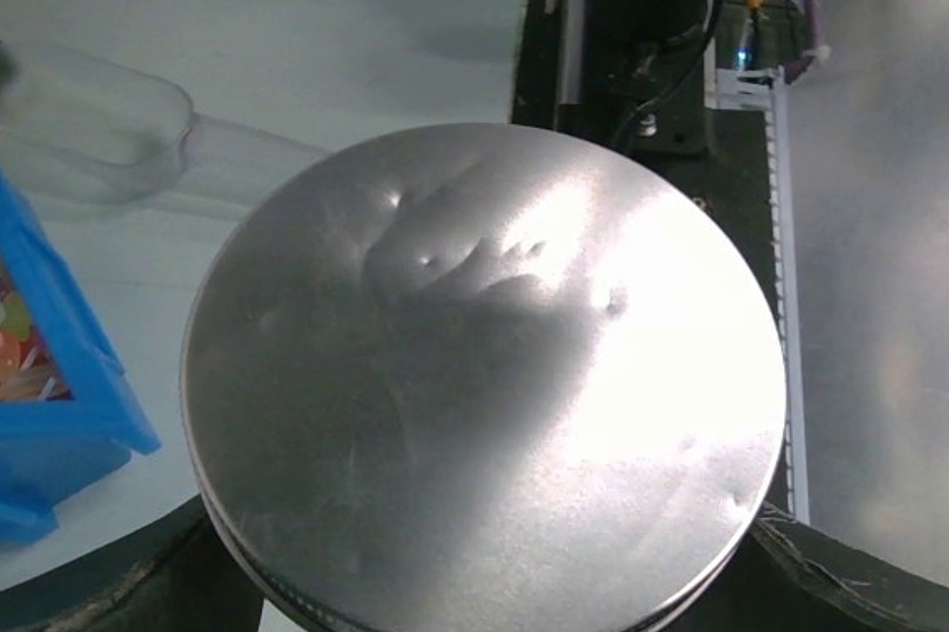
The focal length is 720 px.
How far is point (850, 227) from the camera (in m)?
0.39
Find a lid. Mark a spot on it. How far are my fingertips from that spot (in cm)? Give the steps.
Where the fingertips would meet: at (480, 471), depth ≈ 14.9 cm
Lid: at (484, 387), depth ≈ 9.4 cm
Forward = object depth - fingertip depth = 9.4 - 14.9 = -5.5 cm
Right of the fingertips ≈ 0.1 cm
Down from the fingertips ≈ -1.7 cm
Distance = √(forward² + right² + down²) = √((-5.5)² + 0.1² + (-1.7)²) = 5.8 cm
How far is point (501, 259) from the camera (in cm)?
10.3
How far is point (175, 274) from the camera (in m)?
0.37
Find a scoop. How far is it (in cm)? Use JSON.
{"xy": [118, 140], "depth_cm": 39.8}
